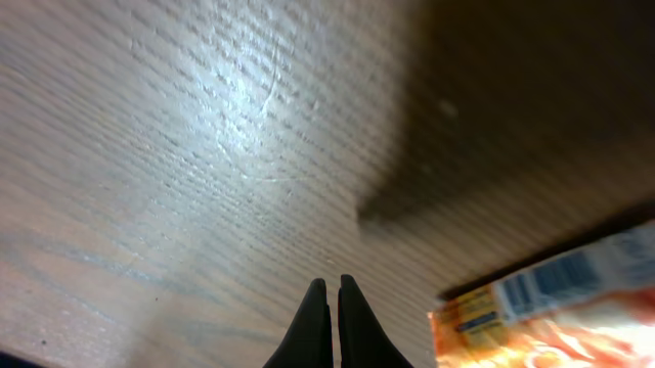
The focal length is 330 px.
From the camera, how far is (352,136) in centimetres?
8.9

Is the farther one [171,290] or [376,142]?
[171,290]

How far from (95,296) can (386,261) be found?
14.9 centimetres

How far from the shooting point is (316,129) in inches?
3.50

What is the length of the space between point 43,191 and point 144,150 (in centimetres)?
5.4

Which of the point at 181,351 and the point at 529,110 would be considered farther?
the point at 181,351

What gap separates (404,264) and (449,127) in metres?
0.054

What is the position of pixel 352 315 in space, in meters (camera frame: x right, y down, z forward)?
(0.006, 0.028, 0.070)

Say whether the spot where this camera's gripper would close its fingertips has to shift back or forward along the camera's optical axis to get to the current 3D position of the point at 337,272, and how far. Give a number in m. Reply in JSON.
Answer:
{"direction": "forward", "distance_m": 0.030}

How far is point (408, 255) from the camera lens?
0.114 meters

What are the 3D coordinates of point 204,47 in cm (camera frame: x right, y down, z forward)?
(-2.9, -3.3, 7.9)

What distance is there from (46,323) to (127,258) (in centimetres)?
11.1

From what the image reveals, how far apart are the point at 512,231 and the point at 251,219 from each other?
3.28 inches

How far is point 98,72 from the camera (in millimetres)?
88

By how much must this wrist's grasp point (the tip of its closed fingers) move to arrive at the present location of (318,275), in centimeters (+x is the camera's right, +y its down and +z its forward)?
(-0.2, 0.1, 3.3)

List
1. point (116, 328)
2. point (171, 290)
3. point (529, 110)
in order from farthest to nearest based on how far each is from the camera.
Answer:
point (116, 328) → point (171, 290) → point (529, 110)

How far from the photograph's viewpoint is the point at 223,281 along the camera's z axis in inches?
5.52

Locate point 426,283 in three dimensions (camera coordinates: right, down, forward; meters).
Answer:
(0.037, 0.037, 0.122)

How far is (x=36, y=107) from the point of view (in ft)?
0.322

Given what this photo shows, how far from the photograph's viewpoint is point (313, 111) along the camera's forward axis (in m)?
0.086

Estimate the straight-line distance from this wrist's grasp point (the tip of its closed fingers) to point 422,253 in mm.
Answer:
39

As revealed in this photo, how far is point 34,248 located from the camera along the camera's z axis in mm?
147

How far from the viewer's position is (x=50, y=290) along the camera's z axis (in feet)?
0.556

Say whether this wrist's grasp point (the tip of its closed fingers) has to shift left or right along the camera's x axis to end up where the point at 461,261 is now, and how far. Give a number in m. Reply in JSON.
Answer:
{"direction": "right", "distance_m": 0.046}

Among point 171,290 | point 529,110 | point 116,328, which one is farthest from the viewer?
point 116,328

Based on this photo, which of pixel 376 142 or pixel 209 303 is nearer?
pixel 376 142

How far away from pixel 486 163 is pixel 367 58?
0.138 ft
